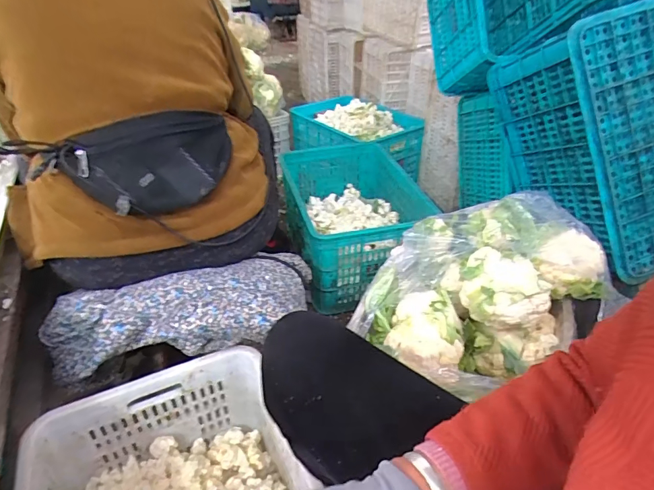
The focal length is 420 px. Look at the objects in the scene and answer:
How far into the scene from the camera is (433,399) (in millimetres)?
480

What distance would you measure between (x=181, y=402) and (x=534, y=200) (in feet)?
2.522

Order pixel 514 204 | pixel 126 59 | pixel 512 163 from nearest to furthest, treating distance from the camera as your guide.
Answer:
pixel 126 59 → pixel 514 204 → pixel 512 163

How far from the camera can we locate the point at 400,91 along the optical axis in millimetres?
1891

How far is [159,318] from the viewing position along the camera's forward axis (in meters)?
0.670

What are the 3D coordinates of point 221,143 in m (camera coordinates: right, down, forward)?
(-0.178, -0.172, 0.715)

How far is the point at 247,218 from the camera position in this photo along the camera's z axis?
0.769 meters

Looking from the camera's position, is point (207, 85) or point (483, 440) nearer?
point (483, 440)

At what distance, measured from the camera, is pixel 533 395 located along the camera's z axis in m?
0.336

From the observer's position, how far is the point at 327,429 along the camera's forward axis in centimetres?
46.4

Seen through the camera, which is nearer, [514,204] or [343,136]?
[514,204]

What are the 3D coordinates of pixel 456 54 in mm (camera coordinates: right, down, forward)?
(331, -489, 1088)

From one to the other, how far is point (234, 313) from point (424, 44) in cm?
153.7

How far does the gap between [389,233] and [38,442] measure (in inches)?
30.62

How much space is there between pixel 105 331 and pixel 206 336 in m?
0.156

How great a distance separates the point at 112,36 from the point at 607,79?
82.1 cm

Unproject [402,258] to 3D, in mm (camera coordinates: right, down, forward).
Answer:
(151, 28, 849)

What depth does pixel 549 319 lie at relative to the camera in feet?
2.706

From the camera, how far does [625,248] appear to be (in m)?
0.818

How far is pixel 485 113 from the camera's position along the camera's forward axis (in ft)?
3.744

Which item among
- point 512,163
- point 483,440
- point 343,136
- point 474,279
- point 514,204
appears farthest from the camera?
point 343,136

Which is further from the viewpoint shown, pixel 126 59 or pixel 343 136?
pixel 343 136

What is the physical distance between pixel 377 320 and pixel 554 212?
40.5cm
